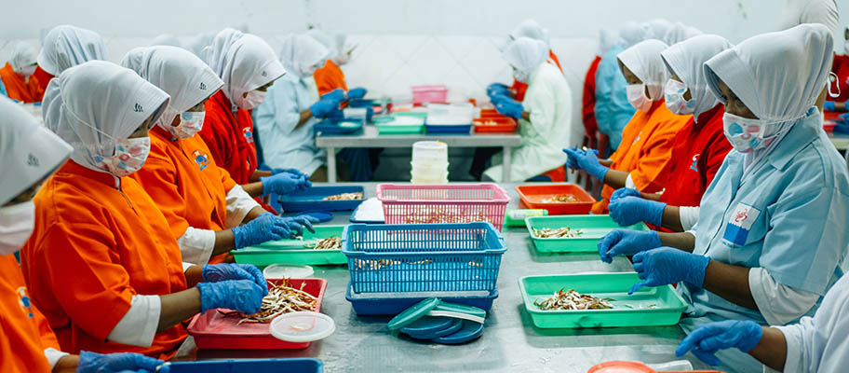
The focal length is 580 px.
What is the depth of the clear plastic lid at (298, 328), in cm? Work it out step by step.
Edge pixels: (268, 326), (335, 326)
Physical size ≈ 20.3 cm
Size in pixels = 335 − 268 = 67 px
Depth = focal length × physical size ÷ size in pixels = 580 × 20.3 ÷ 67 = 175.7 cm
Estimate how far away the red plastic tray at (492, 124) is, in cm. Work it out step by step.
Edge pixels: (472, 125), (517, 124)
Physical size ≈ 38.2 cm
Size in pixels = √((517 − 472)² + (125 − 124)²) = 45 px
Depth = focal length × physical size ÷ size in pixels = 580 × 38.2 ÷ 45 = 492.4 cm
